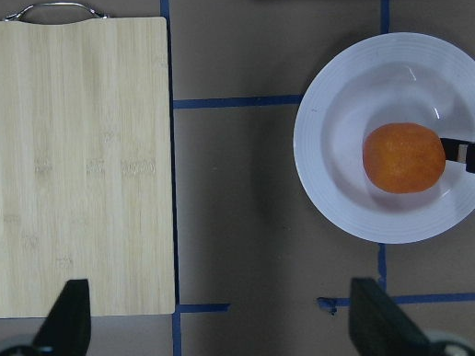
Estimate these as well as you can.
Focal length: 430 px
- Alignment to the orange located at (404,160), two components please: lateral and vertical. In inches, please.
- Needs 7.9 in to the right and 0.2 in up to point at the orange located at (404,160).
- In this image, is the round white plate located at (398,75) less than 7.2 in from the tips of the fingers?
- nope
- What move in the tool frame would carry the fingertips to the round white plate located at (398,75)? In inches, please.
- In the end effector's own frame, reaching the round white plate located at (398,75) takes a move of 8.4 in to the right, 3.5 in up and 12.1 in forward.
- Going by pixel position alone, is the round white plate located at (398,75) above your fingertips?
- Yep.
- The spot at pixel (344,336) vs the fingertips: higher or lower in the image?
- The spot at pixel (344,336) is lower in the image.
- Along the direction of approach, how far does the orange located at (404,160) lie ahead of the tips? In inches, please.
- Still 10.1 in.
